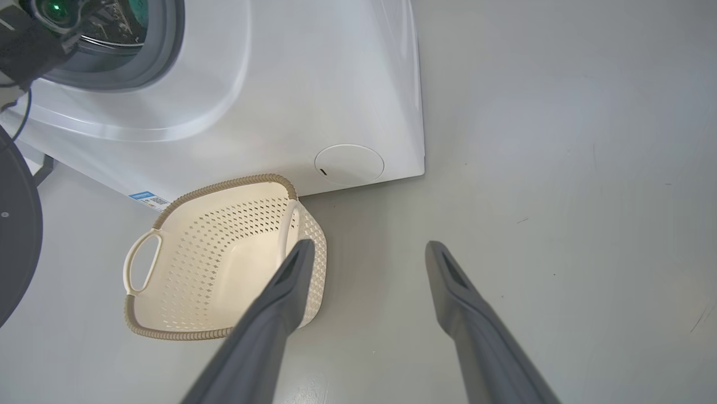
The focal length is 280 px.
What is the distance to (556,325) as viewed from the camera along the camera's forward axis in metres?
0.312

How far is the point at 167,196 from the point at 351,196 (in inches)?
14.31

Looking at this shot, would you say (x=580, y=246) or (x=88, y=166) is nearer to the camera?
(x=580, y=246)

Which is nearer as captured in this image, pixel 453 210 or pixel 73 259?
pixel 453 210

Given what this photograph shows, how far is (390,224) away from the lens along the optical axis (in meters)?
0.452

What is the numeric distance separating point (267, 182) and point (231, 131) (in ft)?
0.278

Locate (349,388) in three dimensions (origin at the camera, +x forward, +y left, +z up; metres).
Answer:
(0.365, 0.011, -0.246)

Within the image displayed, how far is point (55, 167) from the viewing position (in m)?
1.136

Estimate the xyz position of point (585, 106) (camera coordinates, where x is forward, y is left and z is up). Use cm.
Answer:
(41.8, -35.1, 14.8)

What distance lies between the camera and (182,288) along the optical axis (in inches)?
18.93

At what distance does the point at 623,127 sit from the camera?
38.2 centimetres

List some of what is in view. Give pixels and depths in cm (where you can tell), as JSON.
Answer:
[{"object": "basket", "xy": [223, 333]}, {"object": "floor", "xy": [566, 169], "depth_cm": 38.7}]

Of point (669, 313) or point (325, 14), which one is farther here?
point (669, 313)

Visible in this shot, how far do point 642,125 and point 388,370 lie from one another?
487 mm

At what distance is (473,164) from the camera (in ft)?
1.465

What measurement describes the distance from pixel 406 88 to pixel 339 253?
0.886 ft

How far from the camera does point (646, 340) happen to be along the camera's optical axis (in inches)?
10.78

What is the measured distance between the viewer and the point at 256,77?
0.972 feet
